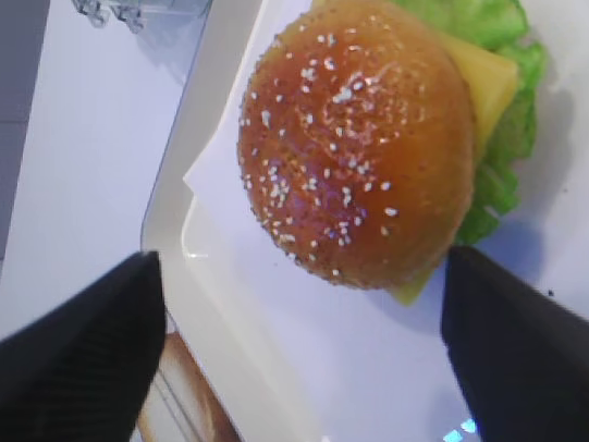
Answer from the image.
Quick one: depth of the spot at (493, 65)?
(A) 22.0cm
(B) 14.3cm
B
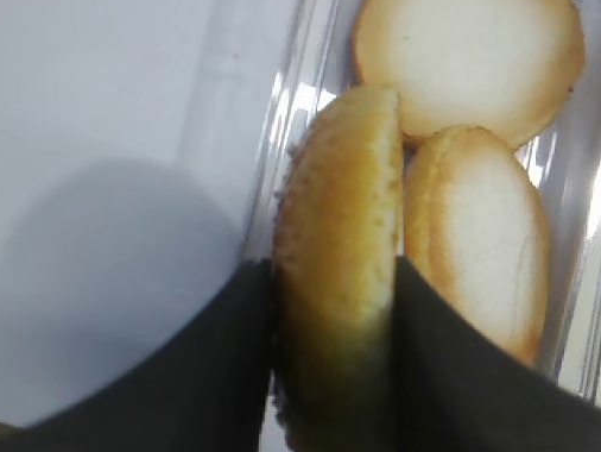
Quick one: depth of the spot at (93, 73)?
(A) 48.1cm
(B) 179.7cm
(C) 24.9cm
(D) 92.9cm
C
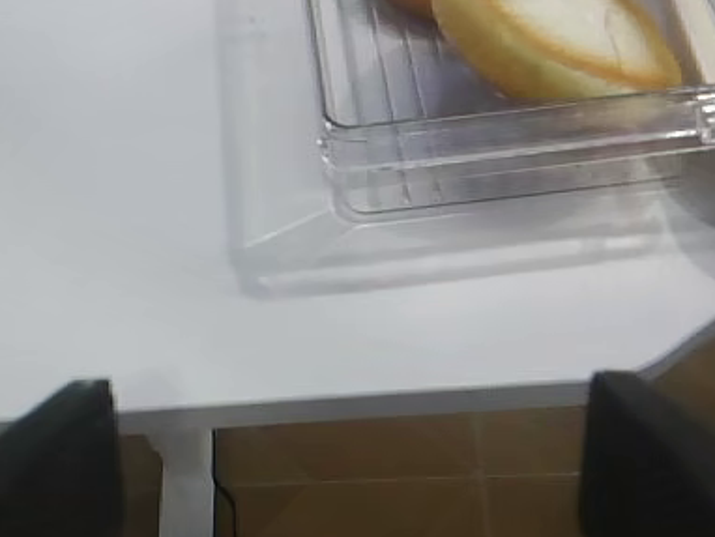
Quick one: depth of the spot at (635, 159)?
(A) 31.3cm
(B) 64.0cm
A
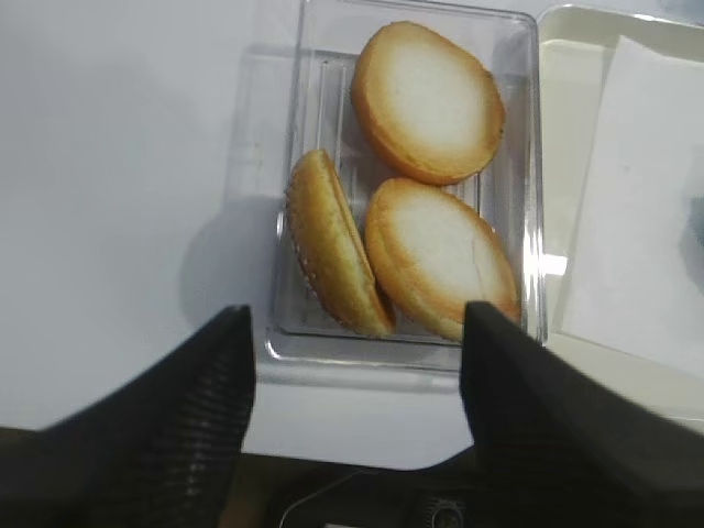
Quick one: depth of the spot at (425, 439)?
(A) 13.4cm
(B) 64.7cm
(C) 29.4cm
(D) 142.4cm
C
